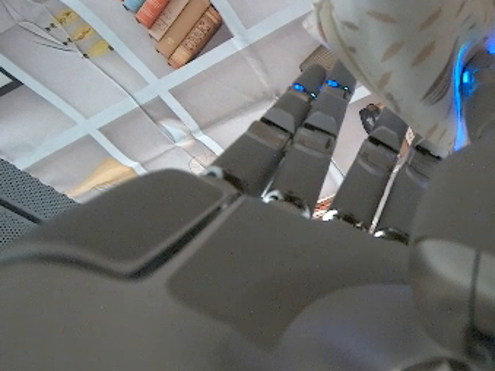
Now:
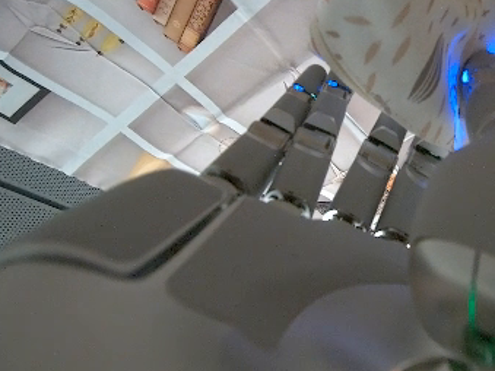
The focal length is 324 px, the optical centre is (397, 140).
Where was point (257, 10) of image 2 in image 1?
[252, 42]
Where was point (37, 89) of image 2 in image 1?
[9, 80]
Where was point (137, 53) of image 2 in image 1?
[125, 61]
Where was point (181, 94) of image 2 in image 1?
[161, 106]
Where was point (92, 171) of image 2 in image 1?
[48, 169]
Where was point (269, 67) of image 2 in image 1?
[254, 94]
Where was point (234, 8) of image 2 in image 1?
[230, 35]
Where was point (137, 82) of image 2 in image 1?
[119, 89]
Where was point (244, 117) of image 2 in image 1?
[220, 137]
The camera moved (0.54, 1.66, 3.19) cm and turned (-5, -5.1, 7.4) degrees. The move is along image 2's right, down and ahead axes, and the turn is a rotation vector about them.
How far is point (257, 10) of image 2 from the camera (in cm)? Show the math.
Match in image 1: (252, 42)
Lens distortion: small, but non-square pixels can throw off triangulation
Depth by eye ~ 44.9 cm
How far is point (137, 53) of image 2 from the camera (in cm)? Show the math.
Match in image 1: (125, 61)
Lens distortion: small, but non-square pixels can throw off triangulation
Depth by eye ~ 45.8 cm
